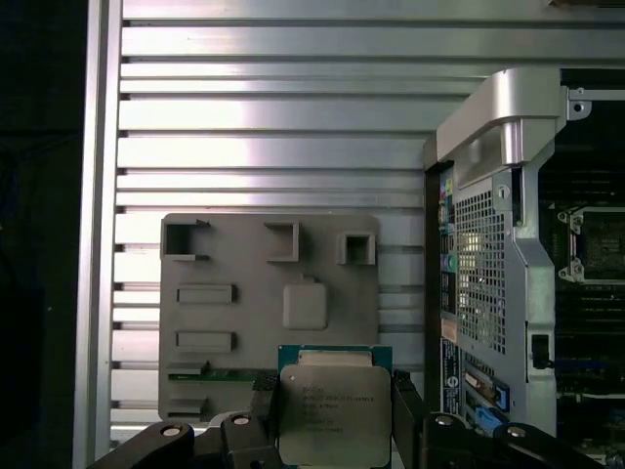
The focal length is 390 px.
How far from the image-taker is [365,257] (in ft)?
1.21

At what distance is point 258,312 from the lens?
387 millimetres

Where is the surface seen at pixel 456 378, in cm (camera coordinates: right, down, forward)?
(14.0, 13.4, 36.9)

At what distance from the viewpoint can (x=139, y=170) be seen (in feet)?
1.33

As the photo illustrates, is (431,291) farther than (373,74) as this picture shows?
No

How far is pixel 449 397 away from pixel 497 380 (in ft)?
0.42

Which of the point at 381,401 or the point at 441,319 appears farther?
the point at 441,319

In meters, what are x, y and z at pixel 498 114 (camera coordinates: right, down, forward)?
(0.114, -0.075, 0.234)

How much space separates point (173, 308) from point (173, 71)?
0.810 feet

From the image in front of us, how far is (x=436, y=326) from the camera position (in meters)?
0.37

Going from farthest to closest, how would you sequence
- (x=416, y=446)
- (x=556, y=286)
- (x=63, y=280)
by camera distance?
(x=63, y=280), (x=556, y=286), (x=416, y=446)

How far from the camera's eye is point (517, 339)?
23.2cm

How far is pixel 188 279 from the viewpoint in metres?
0.39

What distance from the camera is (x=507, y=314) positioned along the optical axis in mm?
245

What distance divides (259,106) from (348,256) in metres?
0.18

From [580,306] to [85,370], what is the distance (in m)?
0.49

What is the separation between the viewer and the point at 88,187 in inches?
15.76

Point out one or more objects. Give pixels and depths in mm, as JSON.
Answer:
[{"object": "grey fixture", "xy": [245, 294], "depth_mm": 388}, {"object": "grey holder", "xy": [245, 323], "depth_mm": 387}, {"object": "chip", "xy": [327, 415], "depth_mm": 147}]
